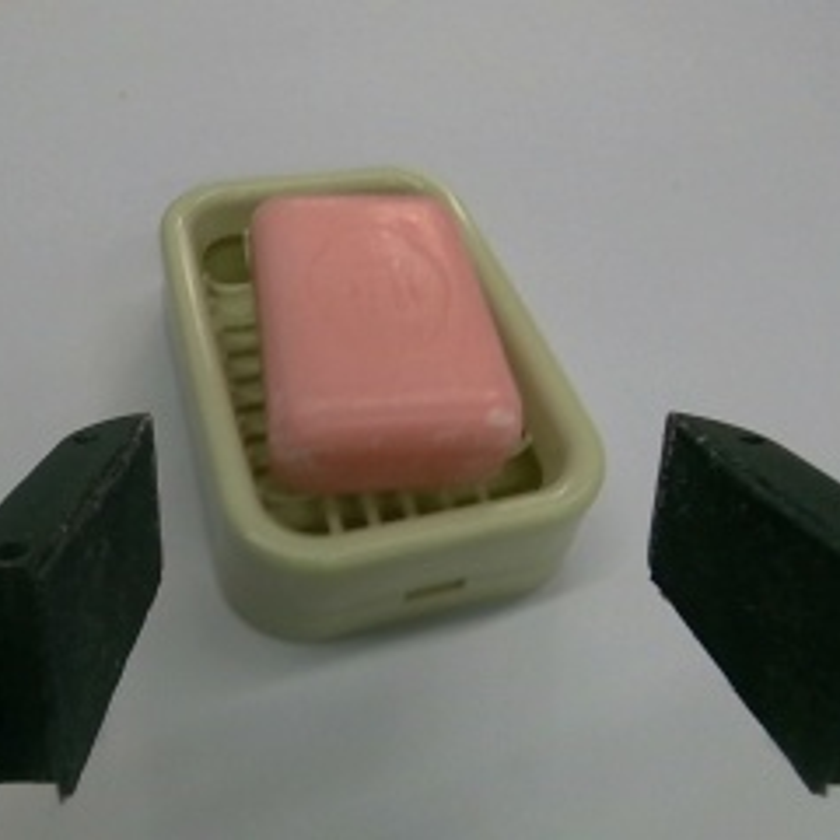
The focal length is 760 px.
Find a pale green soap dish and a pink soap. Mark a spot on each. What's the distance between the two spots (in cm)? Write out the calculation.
Pale green soap dish: pixel (337, 565), depth ≈ 14.7 cm
Pink soap: pixel (390, 386), depth ≈ 15.3 cm
Offset across the image ≈ 3.6 cm
Depth offset = 15.3 − 14.7 = 0.6 cm
Straight-line distance = √(offset across the image² + depth offset²) = √(3.6² + 0.6²) = 3.6 cm
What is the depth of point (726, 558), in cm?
8.6
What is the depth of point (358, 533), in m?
0.150
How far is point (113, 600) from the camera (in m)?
0.085
